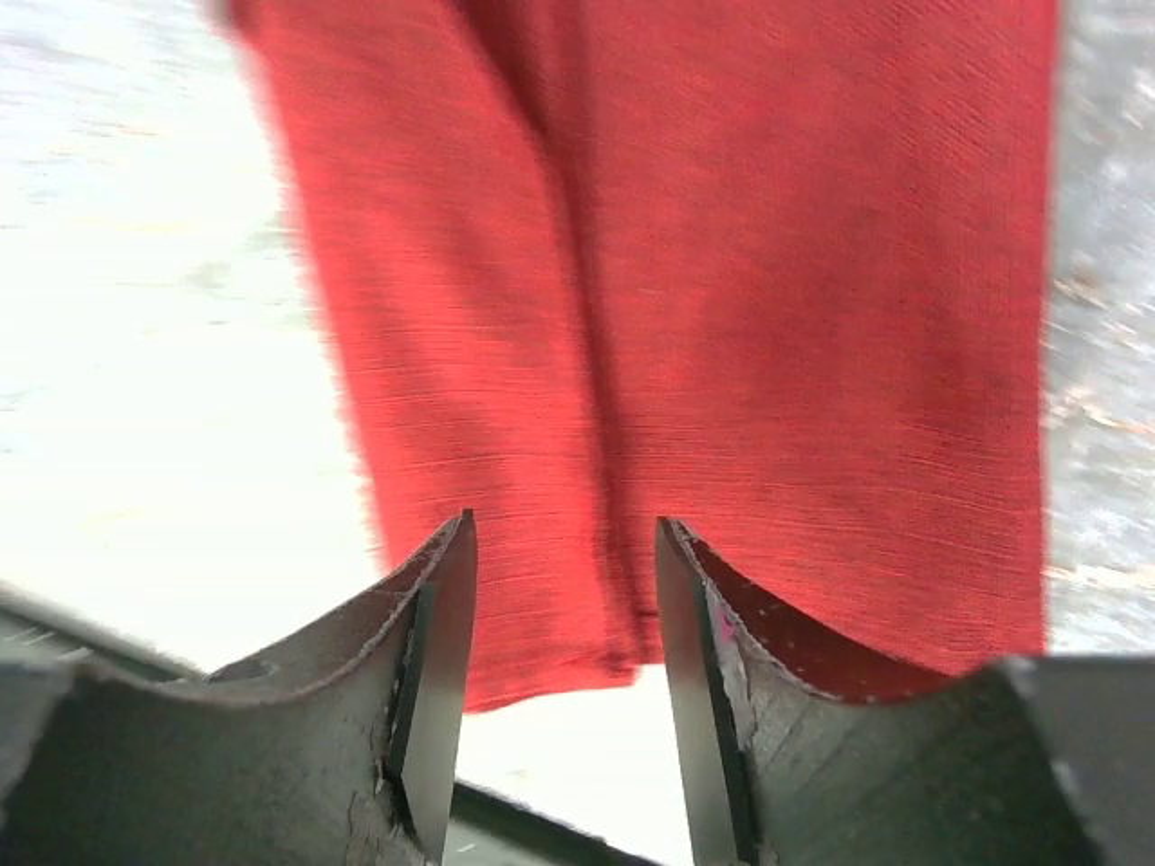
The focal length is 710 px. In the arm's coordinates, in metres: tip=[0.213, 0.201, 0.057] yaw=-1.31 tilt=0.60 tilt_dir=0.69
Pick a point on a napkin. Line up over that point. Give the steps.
Napkin: pixel (722, 271)
Spot straight below the gripper: (611, 461)
Gap right in the image: about 0.026 m
Gap up in the image: about 0.051 m
Image right, in the arm's axes = (cos(yaw), sin(yaw)) = (cos(-1.31), sin(-1.31)) = (0.258, -0.966)
Image up, in the arm's axes = (-sin(yaw), cos(yaw)) = (0.966, 0.258)
Move = gap right * image right + gap up * image up = 0.026 * (0.258, -0.966) + 0.051 * (0.966, 0.258) = (0.056, -0.012) m
Target = tip + move = (0.213, 0.201) + (0.056, -0.012) = (0.269, 0.189) m
Distance to move = sqrt(0.056^2 + (-0.012)^2) = 0.057 m
Lined up before the move (within 0.02 m)? 0.057 >= 0.02, so no
